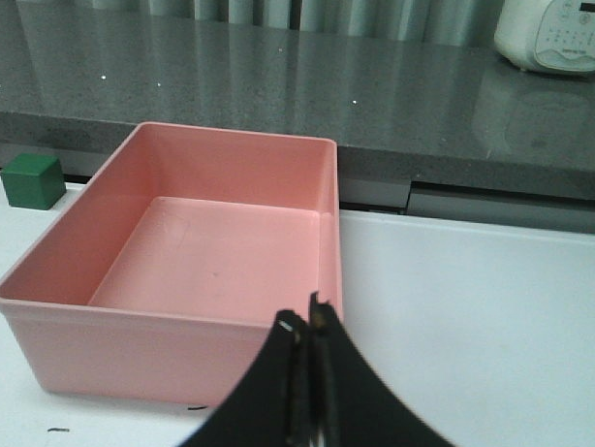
Camera-to-surface at x=146, y=301 range?

46.3cm

For this photo, is the surface at x=101, y=291 or the surface at x=37, y=286 closer to the camera?

the surface at x=37, y=286

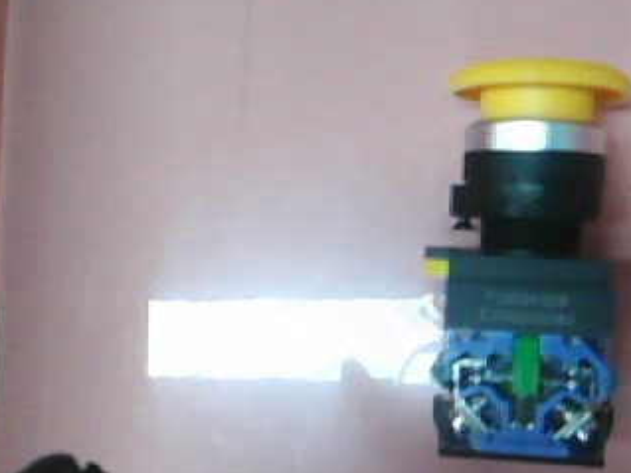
Camera-to-surface at x=271, y=123 range?

22.8cm

For this photo, is the surface at x=477, y=0 or the surface at x=606, y=272 closer to the camera?

the surface at x=606, y=272

